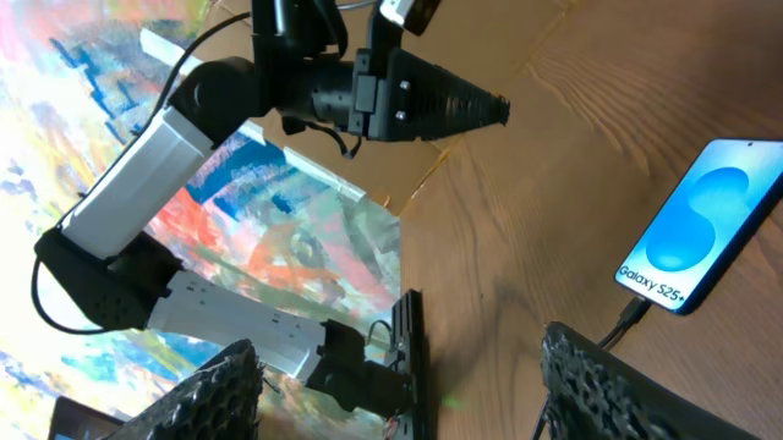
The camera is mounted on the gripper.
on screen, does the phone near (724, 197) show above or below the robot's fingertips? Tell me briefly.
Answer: The phone near (724, 197) appears above the robot's fingertips in the photo.
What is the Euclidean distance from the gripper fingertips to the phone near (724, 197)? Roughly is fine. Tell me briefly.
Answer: Something like 356 millimeters.
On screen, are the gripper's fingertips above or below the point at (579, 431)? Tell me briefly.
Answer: In the frame, the gripper's fingertips are above the point at (579, 431).
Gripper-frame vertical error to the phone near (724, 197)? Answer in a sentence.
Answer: It's 45 millimeters down.
